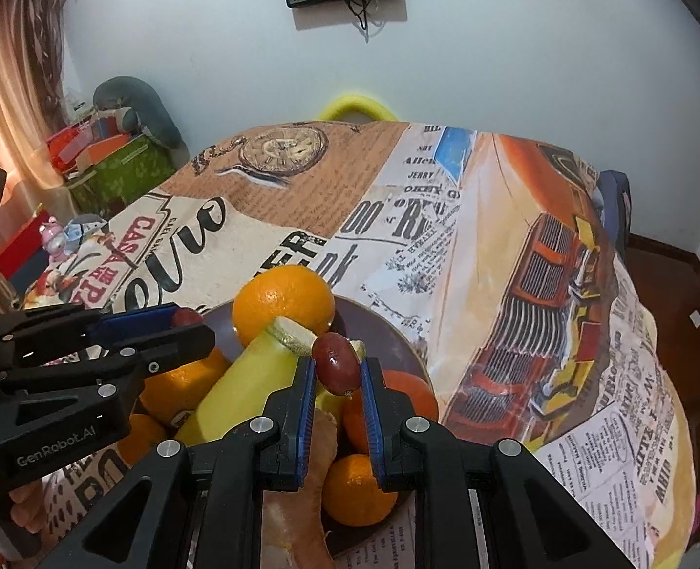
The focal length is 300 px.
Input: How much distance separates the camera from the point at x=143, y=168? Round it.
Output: 114 centimeters
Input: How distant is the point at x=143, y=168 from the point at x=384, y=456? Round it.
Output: 159 centimeters
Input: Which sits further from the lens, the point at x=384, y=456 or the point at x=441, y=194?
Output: the point at x=441, y=194
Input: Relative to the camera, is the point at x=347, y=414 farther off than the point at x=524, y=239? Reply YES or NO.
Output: NO
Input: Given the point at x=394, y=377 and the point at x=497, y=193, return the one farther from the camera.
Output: the point at x=497, y=193
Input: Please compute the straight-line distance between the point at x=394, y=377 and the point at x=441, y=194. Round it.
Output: 23 centimeters
